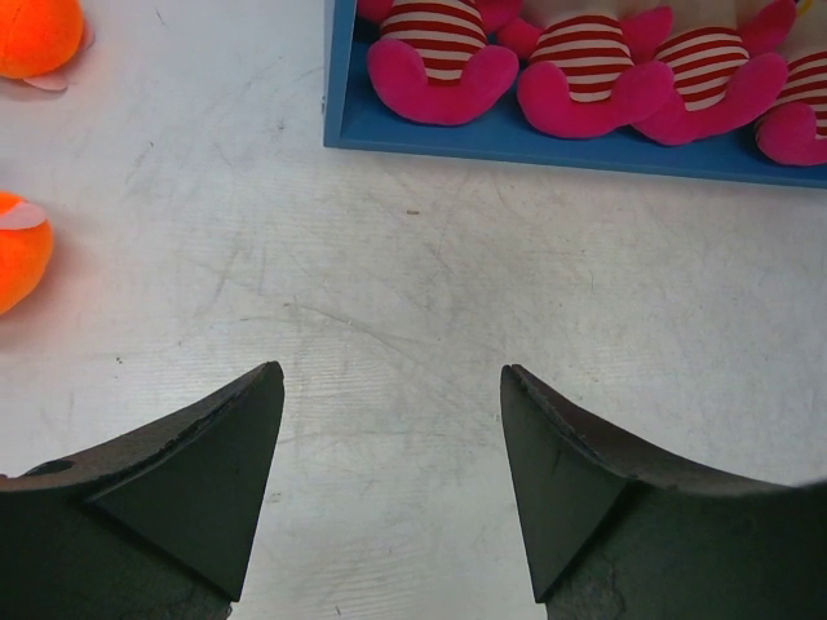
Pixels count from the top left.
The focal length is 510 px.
**Which side of the plush toy @ (437,74) needs a block so the peach-headed toy @ (27,242) can't slide sideways into it, right or left, from the camera's view?**
Left.

**If the image were flipped only top to bottom, which side of the peach-headed toy @ (27,242) would the plush toy @ (437,74) be on, left or right?**
Right.

